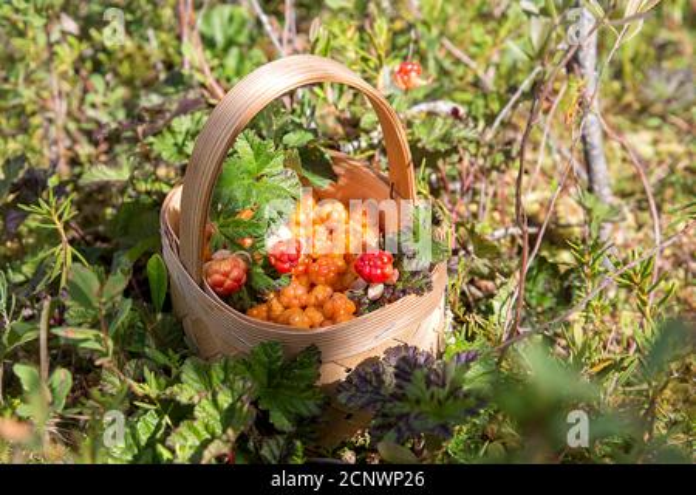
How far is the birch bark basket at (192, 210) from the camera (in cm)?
60.2
